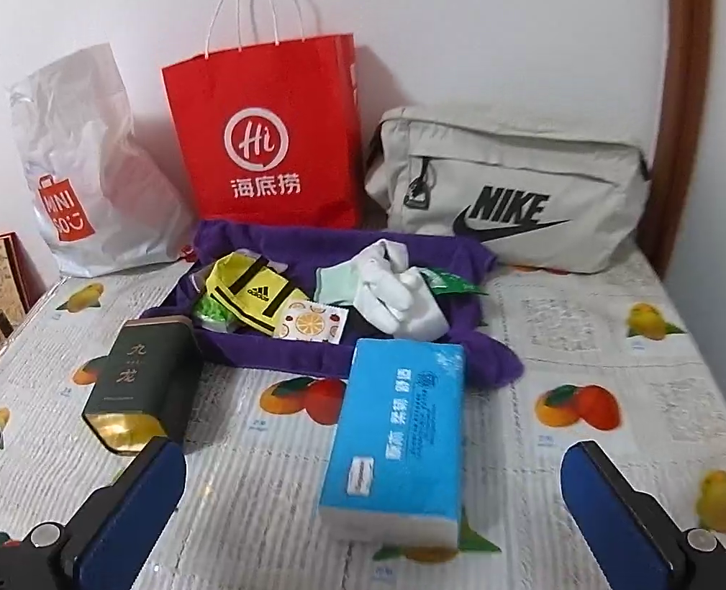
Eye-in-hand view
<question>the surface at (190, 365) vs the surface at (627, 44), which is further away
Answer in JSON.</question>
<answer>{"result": "surface at (627, 44)"}</answer>
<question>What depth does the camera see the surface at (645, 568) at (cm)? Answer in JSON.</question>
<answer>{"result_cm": 6.0}</answer>
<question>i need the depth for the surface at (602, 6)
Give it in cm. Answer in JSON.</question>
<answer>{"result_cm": 47.2}</answer>
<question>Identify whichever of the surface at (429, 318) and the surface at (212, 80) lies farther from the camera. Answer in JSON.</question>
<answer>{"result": "surface at (212, 80)"}</answer>
